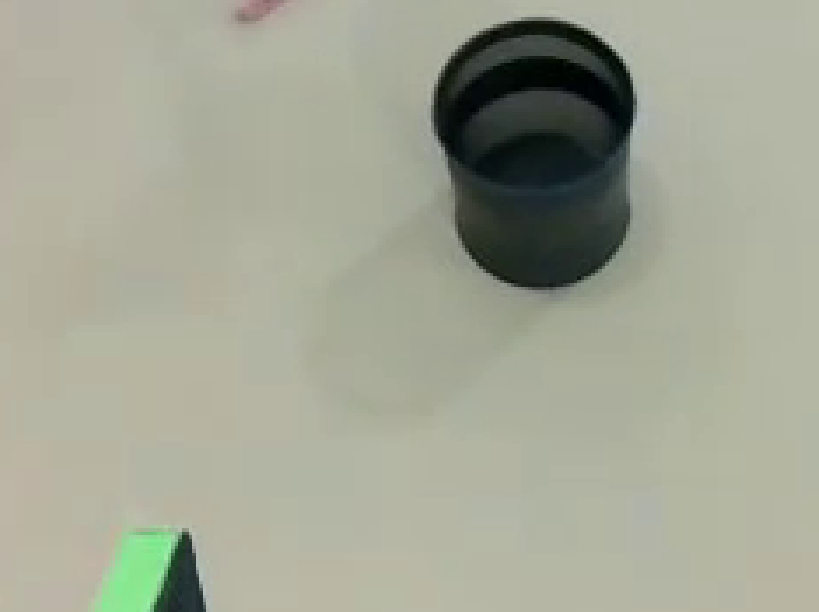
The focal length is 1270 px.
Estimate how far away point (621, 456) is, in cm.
54.4
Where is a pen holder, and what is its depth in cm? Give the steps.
Position in the image: (533, 106)
Opposite edges: (533, 22), (533, 285)
Span in the image = 285 - 22 = 263 px
True span: about 11.6 cm
Depth = focal length * true span / span in the image = 1270 * 11.6 / 263 = 56.0 cm
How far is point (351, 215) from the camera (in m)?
0.604
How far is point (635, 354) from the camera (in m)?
0.565
